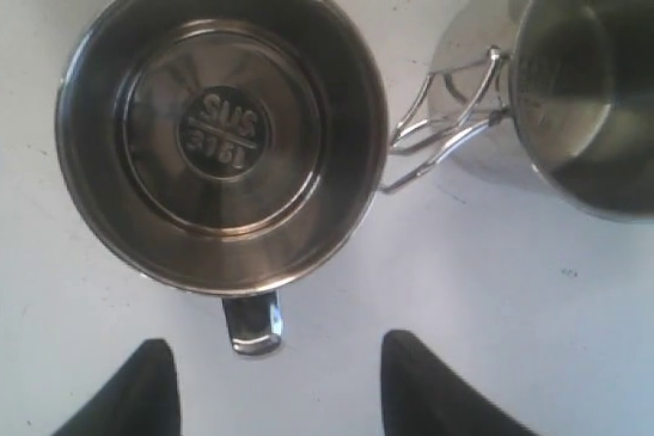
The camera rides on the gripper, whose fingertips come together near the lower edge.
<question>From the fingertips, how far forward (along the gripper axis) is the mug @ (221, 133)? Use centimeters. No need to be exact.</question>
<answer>12 cm</answer>
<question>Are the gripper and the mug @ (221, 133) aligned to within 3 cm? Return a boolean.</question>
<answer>false</answer>
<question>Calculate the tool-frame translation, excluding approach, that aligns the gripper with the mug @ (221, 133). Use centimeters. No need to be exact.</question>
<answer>2 cm left, then 4 cm up</answer>
